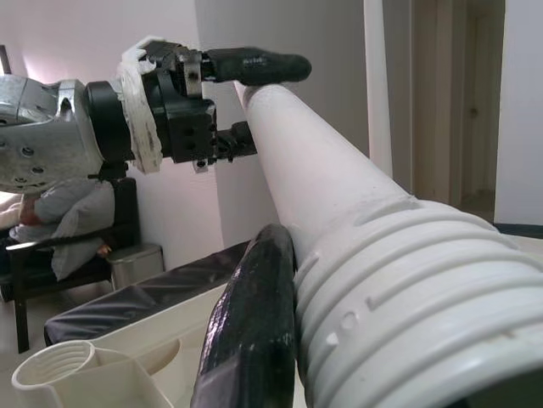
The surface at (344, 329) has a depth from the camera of 64 mm.
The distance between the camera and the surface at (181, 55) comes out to 173 mm.
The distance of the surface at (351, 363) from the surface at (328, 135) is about 74 mm.
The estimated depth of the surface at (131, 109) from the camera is 177 mm.
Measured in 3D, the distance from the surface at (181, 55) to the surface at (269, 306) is 150 mm.
